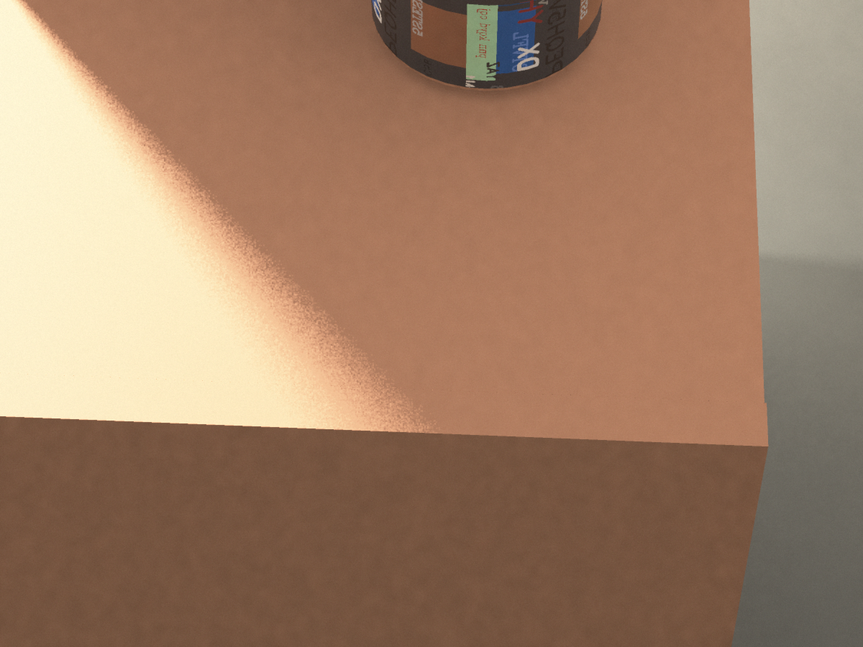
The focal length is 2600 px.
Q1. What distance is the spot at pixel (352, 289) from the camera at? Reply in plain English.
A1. 69.0cm.

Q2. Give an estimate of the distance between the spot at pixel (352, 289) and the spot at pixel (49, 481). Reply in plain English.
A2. ~9.5cm

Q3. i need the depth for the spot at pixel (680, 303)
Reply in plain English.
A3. About 68.7cm.

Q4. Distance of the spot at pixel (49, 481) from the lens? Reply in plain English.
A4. Around 68.7cm.

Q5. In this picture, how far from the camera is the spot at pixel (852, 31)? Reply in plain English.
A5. Roughly 140.1cm from the viewpoint.

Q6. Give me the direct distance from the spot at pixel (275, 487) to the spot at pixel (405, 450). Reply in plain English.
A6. About 4.0cm.

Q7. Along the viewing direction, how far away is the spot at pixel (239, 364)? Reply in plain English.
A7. It's about 67.5cm away.

